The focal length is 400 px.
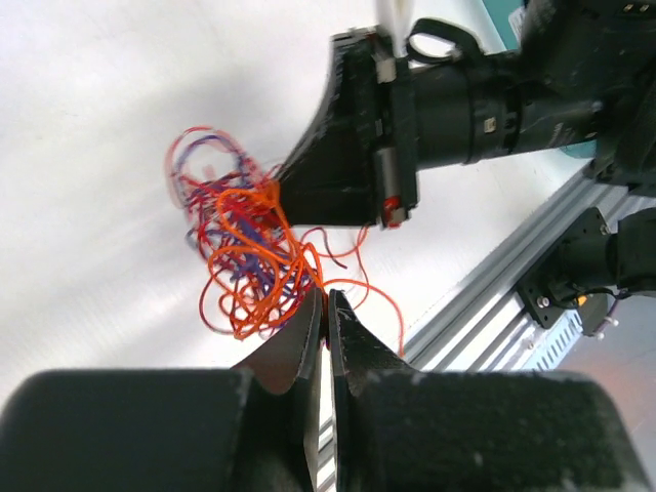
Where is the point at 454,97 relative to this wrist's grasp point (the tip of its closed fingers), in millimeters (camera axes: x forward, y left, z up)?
(38, -68, 95)

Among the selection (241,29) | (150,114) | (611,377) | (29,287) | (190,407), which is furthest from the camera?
(611,377)

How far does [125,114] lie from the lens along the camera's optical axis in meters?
0.314

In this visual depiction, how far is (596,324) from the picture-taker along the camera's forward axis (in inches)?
20.26

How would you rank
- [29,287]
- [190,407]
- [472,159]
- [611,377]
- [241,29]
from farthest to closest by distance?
[611,377], [241,29], [29,287], [472,159], [190,407]

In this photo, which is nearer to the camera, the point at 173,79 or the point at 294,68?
the point at 173,79

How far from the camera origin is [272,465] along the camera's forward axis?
0.146ft

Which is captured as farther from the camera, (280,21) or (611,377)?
(611,377)

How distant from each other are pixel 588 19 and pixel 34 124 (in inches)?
13.64

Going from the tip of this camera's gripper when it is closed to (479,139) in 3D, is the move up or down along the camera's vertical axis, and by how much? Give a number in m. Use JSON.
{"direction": "up", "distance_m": 0.077}

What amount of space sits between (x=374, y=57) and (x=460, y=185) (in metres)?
0.303

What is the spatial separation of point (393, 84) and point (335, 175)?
0.061 m

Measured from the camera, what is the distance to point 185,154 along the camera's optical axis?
0.329m

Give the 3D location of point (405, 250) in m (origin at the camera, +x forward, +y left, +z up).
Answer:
(0.407, -0.090, 0.008)

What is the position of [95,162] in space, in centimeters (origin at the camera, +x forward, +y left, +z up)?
(30.3, 17.2, 7.5)

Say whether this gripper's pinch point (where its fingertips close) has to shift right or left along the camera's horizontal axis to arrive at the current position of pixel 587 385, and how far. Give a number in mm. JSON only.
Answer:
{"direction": "right", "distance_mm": 23}

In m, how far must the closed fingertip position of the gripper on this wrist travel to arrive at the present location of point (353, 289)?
0.232

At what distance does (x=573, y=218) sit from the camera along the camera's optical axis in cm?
52.6

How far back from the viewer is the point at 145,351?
30.3cm

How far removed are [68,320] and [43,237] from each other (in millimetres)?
63

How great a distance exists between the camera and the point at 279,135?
36.3 cm

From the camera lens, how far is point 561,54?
161 mm

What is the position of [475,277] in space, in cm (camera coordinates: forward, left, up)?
(44.4, -17.9, -2.1)

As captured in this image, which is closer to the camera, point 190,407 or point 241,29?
point 190,407

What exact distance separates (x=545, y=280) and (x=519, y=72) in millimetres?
360

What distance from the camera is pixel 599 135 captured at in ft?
0.640

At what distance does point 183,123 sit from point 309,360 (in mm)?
306
